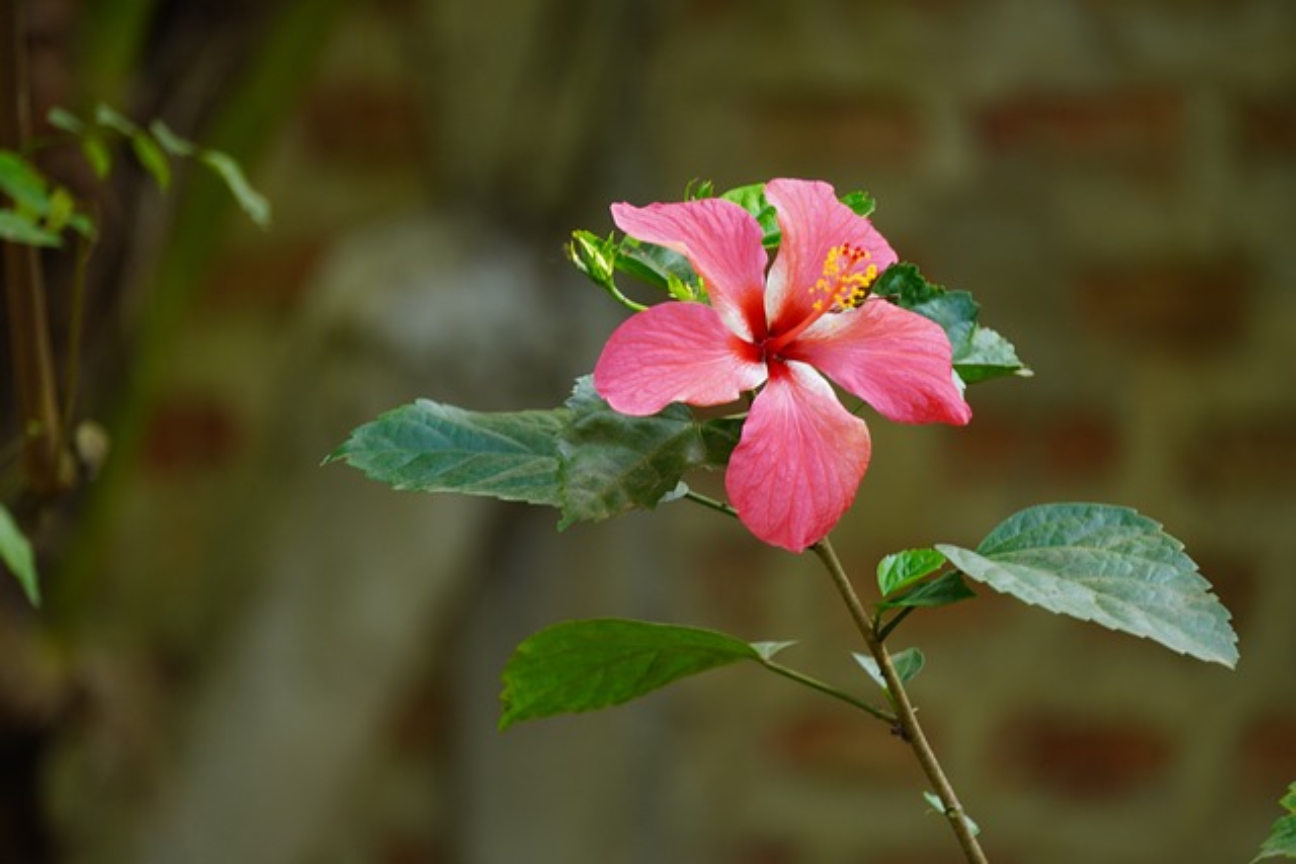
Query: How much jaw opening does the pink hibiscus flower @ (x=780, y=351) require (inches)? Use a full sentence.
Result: Side to side, the width of the pink hibiscus flower @ (x=780, y=351) is about 3.6 in.
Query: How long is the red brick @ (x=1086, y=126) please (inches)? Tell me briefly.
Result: The length of the red brick @ (x=1086, y=126) is about 7.4 in.
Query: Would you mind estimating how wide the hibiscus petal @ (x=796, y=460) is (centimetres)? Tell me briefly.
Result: The true width of the hibiscus petal @ (x=796, y=460) is 3.5 cm.
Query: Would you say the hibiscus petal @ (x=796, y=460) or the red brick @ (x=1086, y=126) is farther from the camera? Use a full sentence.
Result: Depth comparison of the hibiscus petal @ (x=796, y=460) and the red brick @ (x=1086, y=126): the farther is the red brick.
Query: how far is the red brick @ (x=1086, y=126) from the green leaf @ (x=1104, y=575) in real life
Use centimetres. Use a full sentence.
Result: The vector from the green leaf @ (x=1104, y=575) to the red brick @ (x=1086, y=126) has a length of 183.1 cm.
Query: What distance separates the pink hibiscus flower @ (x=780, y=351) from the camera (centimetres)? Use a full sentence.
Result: The pink hibiscus flower @ (x=780, y=351) has a depth from the camera of 79.8 cm.
